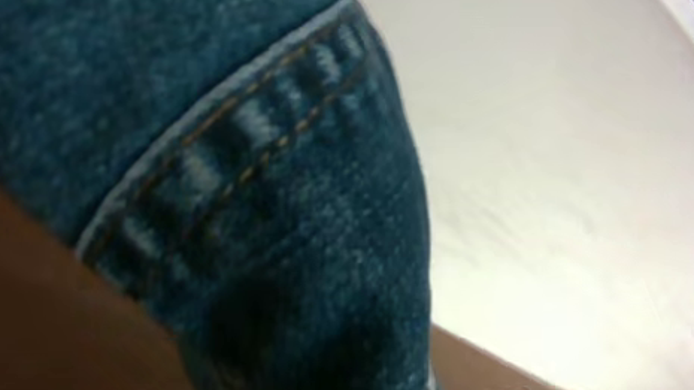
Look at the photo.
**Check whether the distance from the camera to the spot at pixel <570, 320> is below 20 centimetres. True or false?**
false

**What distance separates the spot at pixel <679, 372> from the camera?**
62.4 centimetres

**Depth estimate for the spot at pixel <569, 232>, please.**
48.5 centimetres

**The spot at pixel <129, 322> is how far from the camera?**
30.9 centimetres

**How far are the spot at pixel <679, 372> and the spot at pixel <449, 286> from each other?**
38.5 centimetres

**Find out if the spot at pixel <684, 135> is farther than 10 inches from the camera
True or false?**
true

